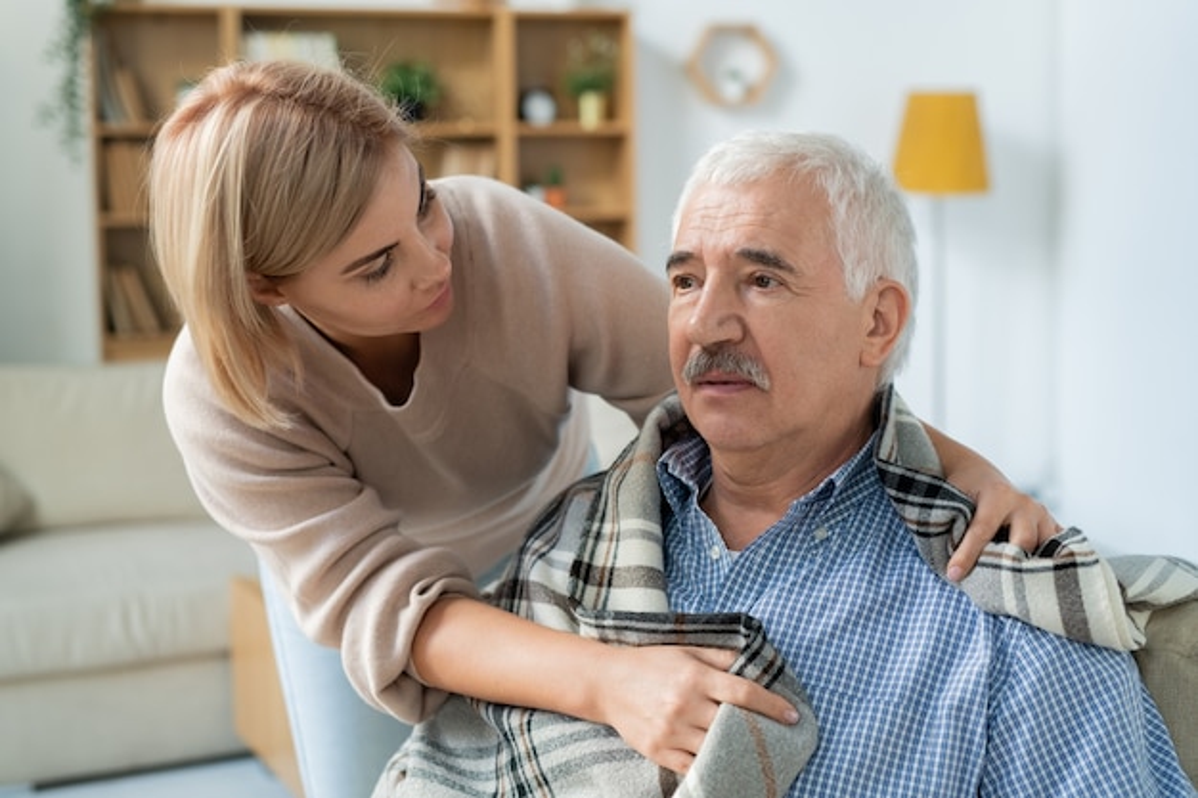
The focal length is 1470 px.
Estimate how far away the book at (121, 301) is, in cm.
495.3
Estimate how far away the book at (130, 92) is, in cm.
487.9
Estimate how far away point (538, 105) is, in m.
5.285
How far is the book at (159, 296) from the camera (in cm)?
508.6
